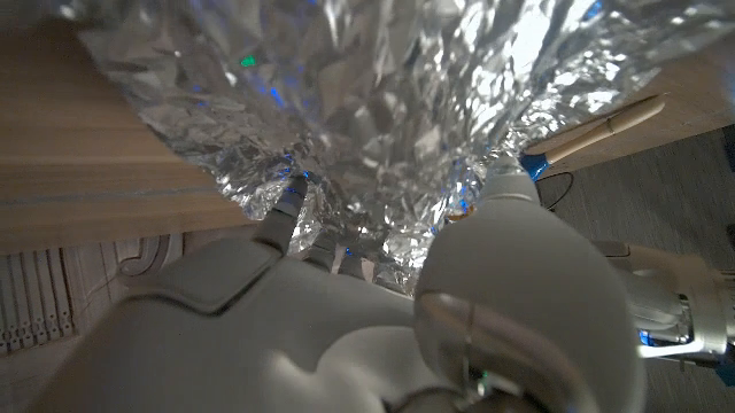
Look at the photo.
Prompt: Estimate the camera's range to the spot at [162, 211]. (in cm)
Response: 21.6 cm

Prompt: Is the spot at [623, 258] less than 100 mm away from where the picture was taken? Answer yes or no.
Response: no

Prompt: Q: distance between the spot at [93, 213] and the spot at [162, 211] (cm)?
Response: 3.9 cm

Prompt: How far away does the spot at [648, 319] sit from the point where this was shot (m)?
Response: 0.175 m

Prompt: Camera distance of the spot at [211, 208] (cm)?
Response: 23.7 cm

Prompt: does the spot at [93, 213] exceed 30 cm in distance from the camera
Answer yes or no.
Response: no

